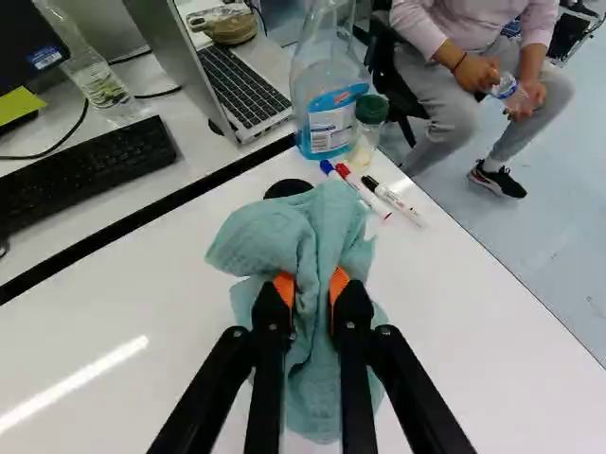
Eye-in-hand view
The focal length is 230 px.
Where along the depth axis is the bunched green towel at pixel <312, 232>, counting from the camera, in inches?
It's roughly 5.2in from the lens.

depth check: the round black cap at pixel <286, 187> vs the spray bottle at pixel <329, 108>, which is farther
The round black cap, by depth.

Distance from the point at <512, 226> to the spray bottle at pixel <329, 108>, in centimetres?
Around 144.3cm, point to point.

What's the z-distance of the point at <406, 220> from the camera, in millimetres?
That's 348mm.

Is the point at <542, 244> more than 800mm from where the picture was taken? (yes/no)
Yes

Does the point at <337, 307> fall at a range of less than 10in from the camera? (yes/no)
Yes

